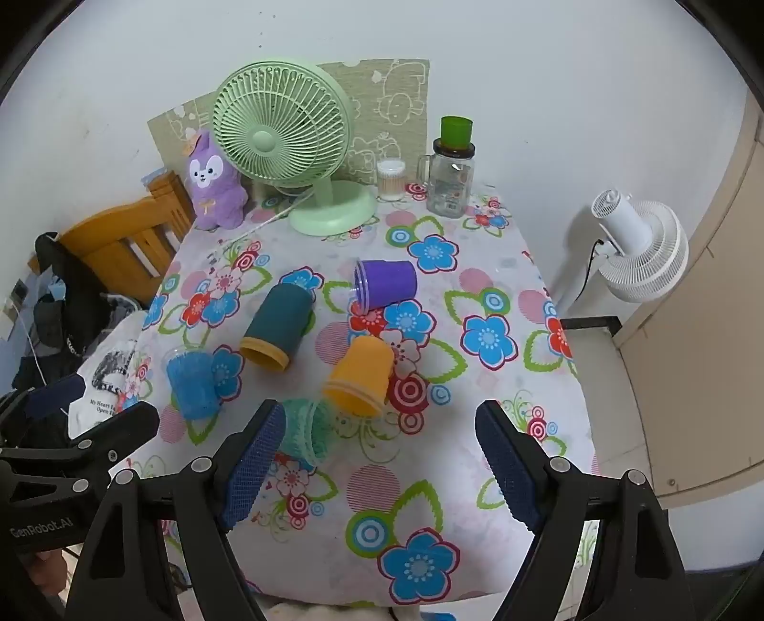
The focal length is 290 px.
Q1. Would a 7 centimetres slot accommodate the orange cup at (356, 384) widthwise?
A1. yes

Q2. How long is it, the orange cup at (356, 384)? No need to be exact. Answer in a sentence.
A2. End to end, the orange cup at (356, 384) spans about 9 centimetres.

